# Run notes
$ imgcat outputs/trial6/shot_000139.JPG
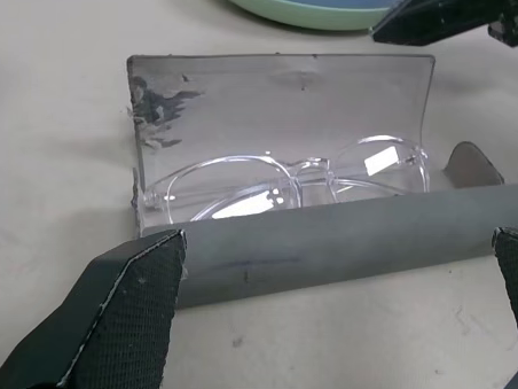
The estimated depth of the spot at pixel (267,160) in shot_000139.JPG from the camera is 220 mm.
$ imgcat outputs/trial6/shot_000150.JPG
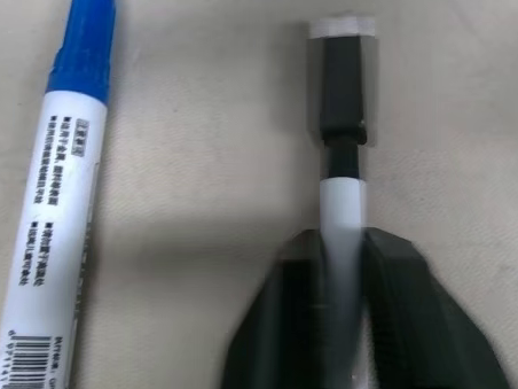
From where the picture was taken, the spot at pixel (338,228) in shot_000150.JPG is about 94 mm away.
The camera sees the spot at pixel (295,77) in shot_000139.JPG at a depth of 211 mm.
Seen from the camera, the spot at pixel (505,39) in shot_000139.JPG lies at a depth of 242 mm.
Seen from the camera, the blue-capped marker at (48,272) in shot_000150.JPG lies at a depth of 98 mm.
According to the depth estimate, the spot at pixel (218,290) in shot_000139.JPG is 154 mm from the camera.
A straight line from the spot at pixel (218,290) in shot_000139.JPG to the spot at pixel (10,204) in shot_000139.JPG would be 100 mm long.
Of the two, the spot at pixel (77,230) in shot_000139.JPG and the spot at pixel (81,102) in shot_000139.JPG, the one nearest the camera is the spot at pixel (77,230) in shot_000139.JPG.
